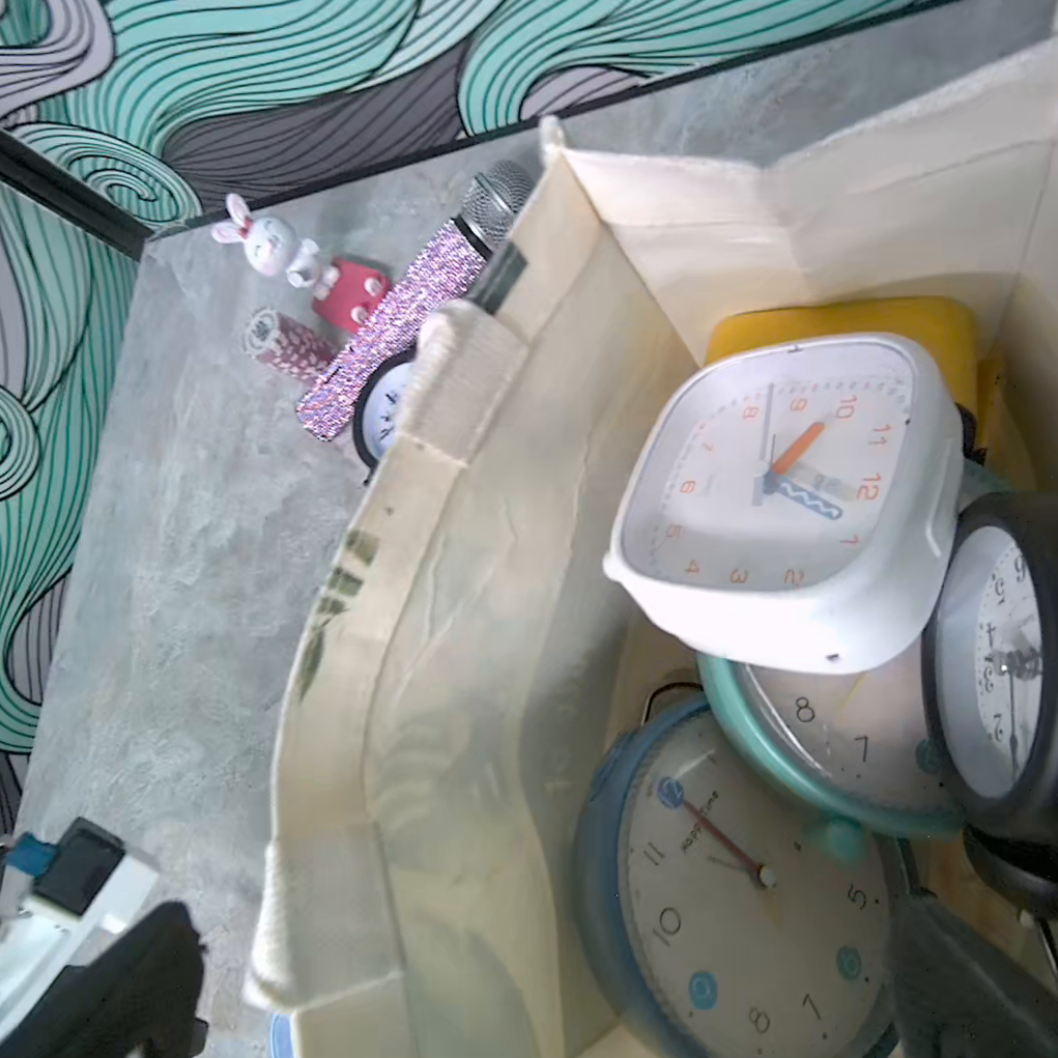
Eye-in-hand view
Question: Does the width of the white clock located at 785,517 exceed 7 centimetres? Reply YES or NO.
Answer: YES

